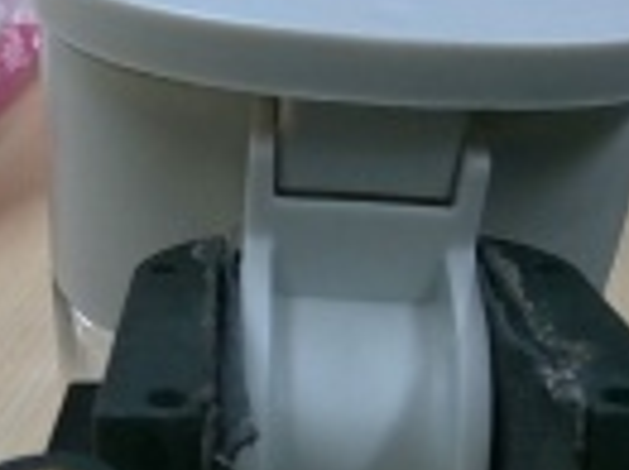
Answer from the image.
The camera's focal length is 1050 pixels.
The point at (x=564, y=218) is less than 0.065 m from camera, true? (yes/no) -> No.
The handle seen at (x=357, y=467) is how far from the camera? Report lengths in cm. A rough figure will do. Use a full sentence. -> The distance from the camera to the handle seen at (x=357, y=467) is 9 cm.
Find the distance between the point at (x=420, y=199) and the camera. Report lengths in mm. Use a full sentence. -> In camera coordinates, the point at (x=420, y=199) has a depth of 91 mm.
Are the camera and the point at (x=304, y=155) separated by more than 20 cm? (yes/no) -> No.
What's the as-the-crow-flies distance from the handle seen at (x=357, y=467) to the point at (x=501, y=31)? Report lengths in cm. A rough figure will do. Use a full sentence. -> The vector from the handle seen at (x=357, y=467) to the point at (x=501, y=31) has a length of 4 cm.
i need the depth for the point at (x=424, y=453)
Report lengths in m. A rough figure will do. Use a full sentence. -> The point at (x=424, y=453) sits 0.09 m from the camera.
